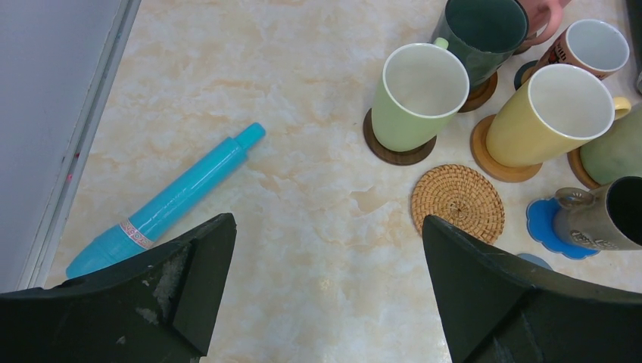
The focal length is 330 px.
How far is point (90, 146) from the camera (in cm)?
37.8
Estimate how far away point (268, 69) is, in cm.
41.8
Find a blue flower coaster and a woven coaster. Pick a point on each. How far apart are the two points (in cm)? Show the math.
Blue flower coaster: at (541, 223), depth: about 37.3 cm
Woven coaster: at (458, 203), depth: about 37.2 cm
Difference across the image: about 10.0 cm
Depth difference = 37.3 - 37.2 = 0.1 cm
Straight-line distance = sqrt(difference across the image^2 + depth difference^2) = sqrt(10.0^2 + 0.1^2) = 10.0 cm
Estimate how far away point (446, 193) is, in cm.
37.5
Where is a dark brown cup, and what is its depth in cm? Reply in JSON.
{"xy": [603, 219], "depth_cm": 29.4}
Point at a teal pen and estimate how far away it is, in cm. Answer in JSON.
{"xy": [171, 200], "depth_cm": 32.8}
